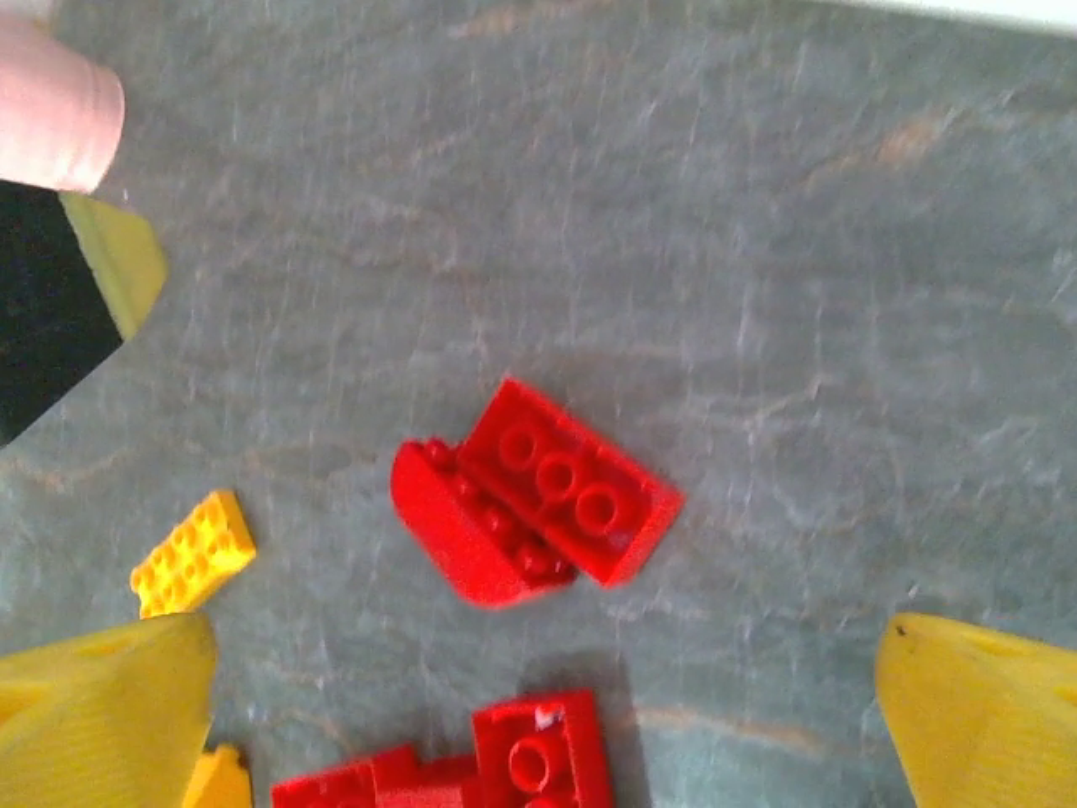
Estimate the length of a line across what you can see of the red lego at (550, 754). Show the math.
Actual span ≈ 3.6 cm
Opposite edges: (479, 764), (602, 747)
Span in the image = √((602 − 479)² + (764 − 747)²) = 124 px
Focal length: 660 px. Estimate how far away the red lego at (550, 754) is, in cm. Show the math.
Depth = focal length × actual span ÷ span in the image = 660 × 3.6 ÷ 124 = 19.2 cm
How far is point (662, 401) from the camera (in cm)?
20.5
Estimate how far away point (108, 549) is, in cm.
32.3
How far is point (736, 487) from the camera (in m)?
0.191
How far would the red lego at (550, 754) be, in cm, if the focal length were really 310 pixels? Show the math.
Depth = focal length × actual span ÷ span in the image = 310 × 3.6 ÷ 124 = 9.0 cm
